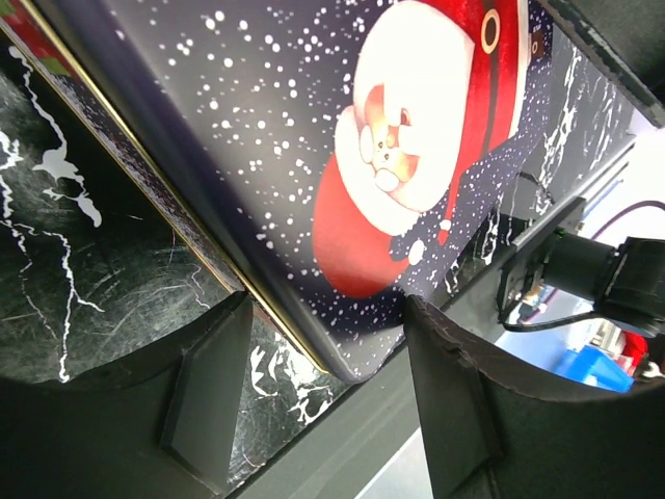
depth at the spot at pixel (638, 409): 4 centimeters
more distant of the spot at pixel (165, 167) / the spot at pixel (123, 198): The spot at pixel (123, 198)
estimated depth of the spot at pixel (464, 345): 9 centimeters
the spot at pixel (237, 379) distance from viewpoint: 12 centimeters
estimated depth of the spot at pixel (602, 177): 55 centimeters
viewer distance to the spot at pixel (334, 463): 29 centimeters
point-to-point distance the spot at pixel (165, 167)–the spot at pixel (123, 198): 7 centimeters
